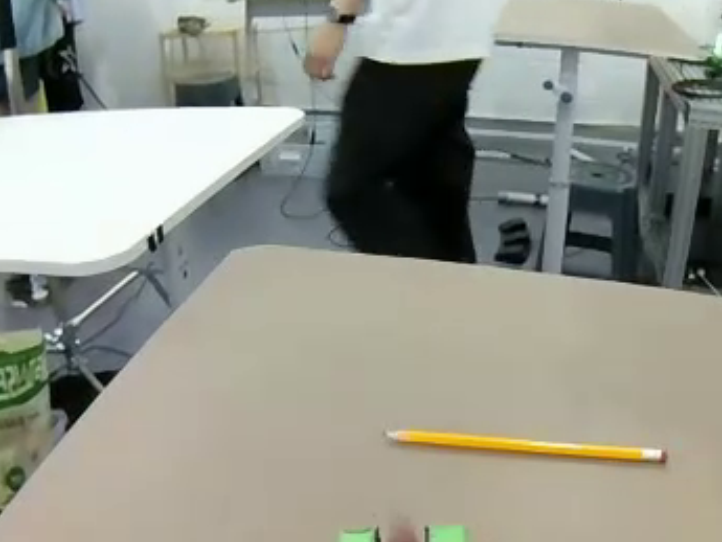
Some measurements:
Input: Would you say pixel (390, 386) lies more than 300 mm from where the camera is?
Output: Yes.
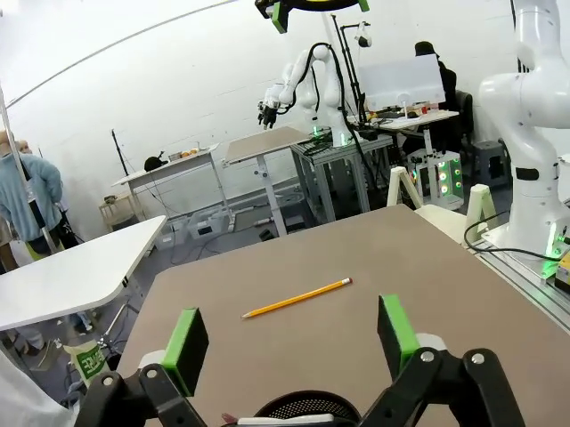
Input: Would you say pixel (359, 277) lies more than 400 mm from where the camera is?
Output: Yes.
